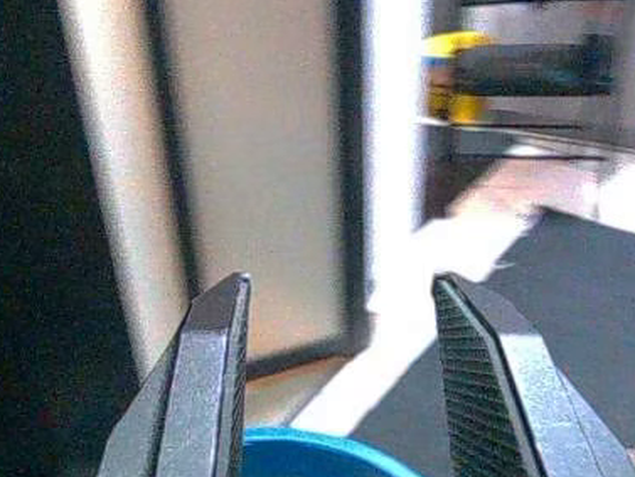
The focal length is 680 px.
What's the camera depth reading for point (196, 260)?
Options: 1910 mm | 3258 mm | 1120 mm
1120 mm
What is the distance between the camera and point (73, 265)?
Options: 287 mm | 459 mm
459 mm
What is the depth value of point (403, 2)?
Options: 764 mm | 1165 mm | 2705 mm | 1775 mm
1165 mm
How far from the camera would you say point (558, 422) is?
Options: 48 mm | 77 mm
77 mm
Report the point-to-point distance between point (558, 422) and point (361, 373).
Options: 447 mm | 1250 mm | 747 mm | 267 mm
1250 mm
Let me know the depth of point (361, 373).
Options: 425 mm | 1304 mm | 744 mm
1304 mm
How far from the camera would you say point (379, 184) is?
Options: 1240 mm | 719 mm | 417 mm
1240 mm
